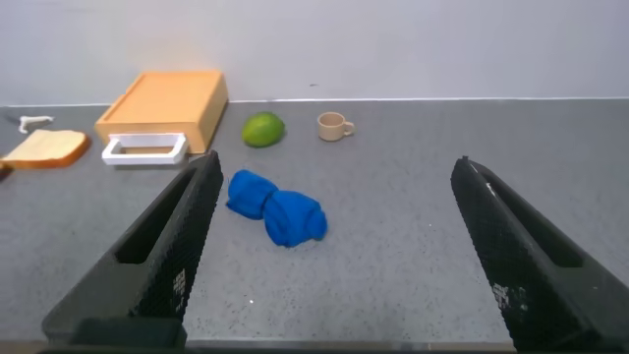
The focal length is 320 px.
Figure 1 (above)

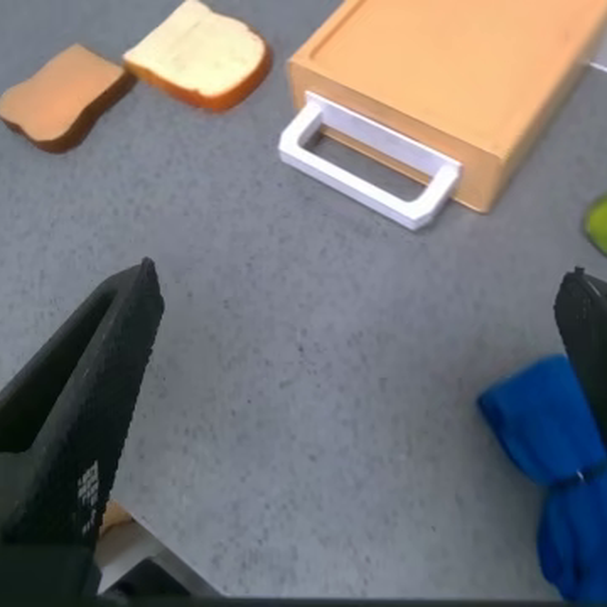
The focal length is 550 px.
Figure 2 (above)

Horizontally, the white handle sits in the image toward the right.
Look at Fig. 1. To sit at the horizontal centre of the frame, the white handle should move right.
